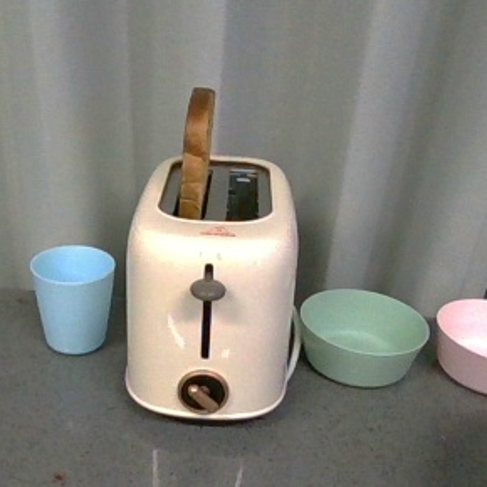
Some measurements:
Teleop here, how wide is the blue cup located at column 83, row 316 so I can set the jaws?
0.067 m
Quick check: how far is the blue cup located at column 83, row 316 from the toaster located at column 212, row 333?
0.172 m
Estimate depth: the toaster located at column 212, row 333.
0.500 m
